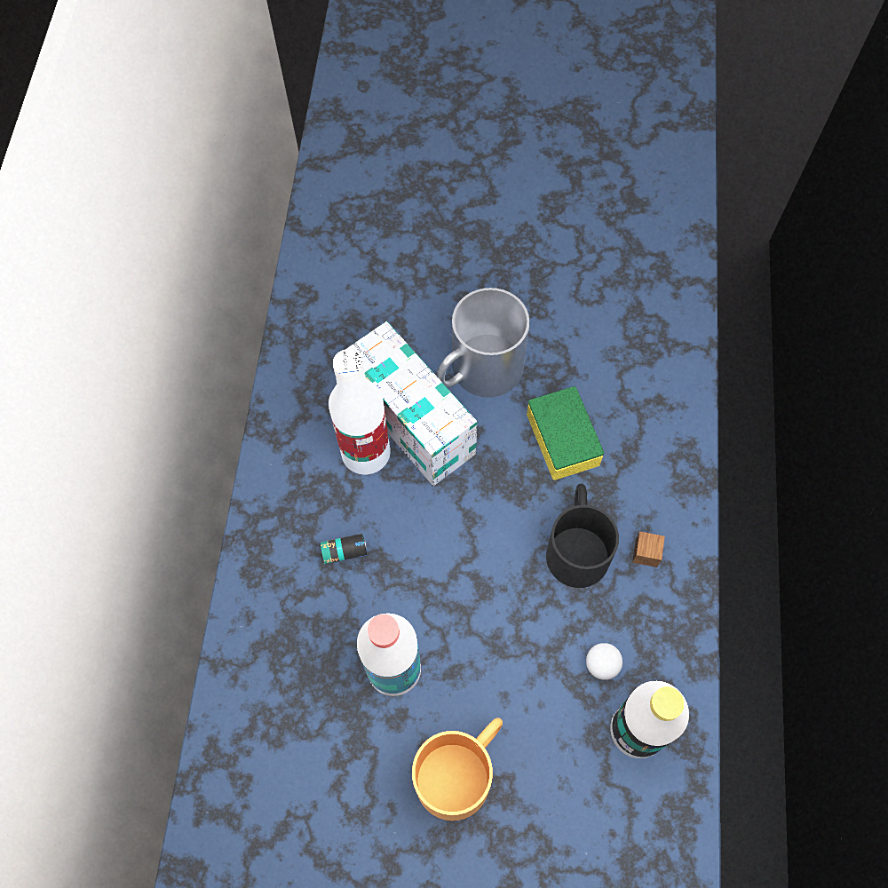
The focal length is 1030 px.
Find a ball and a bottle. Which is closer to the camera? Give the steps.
Ball: at (604, 662), depth ≈ 111.1 cm
Bottle: at (649, 719), depth ≈ 98.2 cm
Depths: 98.2 < 111.1
Closer to the camera: bottle
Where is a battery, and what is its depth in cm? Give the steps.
Pixel: (343, 548)
Opposite edges: (321, 553), (365, 544)
Size in the image = √((365 - 321)² + (553 - 544)²) = 45 px
True size ≈ 5.1 cm
Depth = focal length × true size / size in the image = 1030 × 5.1 / 45 = 116.7 cm
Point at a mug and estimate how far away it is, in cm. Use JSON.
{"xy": [455, 773], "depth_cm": 110.1}
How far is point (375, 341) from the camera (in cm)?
120.7
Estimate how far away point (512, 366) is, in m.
1.23
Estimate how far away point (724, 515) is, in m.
2.00
